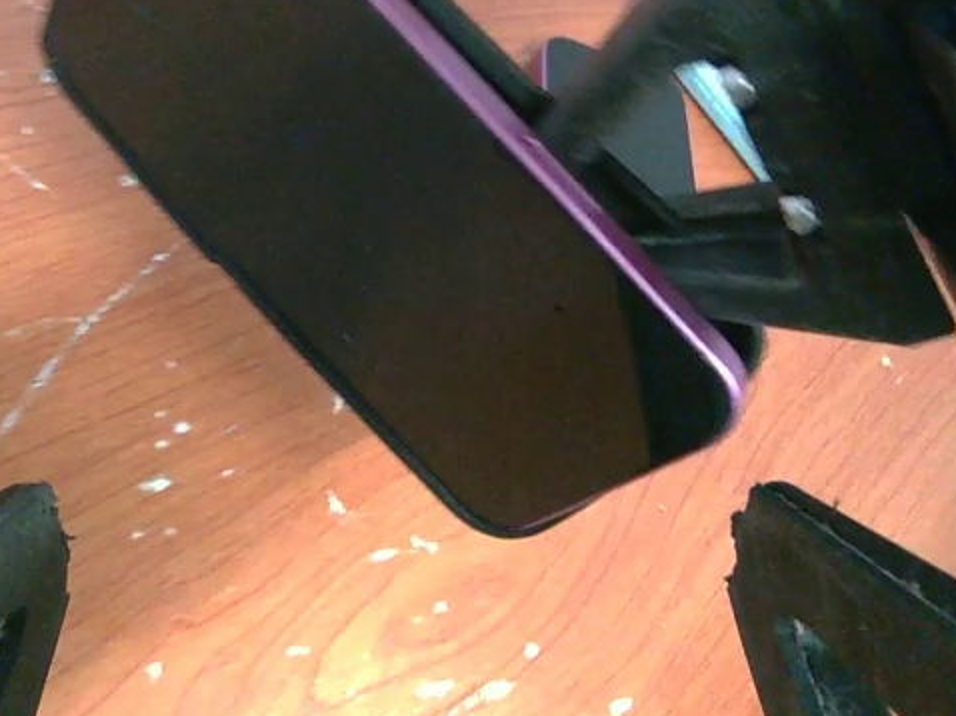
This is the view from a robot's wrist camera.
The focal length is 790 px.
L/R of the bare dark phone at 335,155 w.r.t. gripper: left
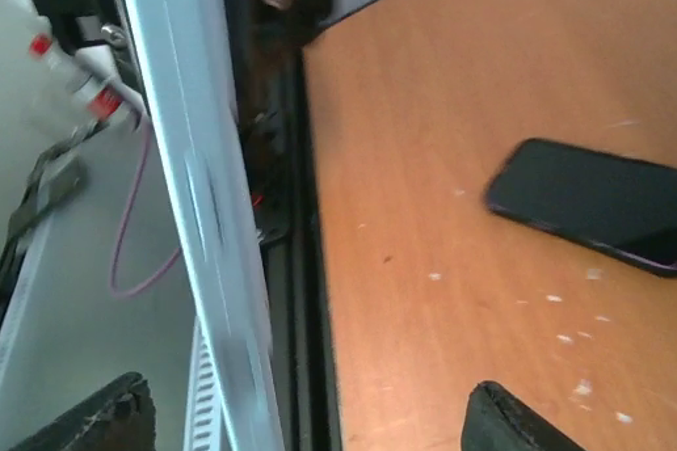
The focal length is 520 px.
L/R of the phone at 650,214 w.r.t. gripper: right
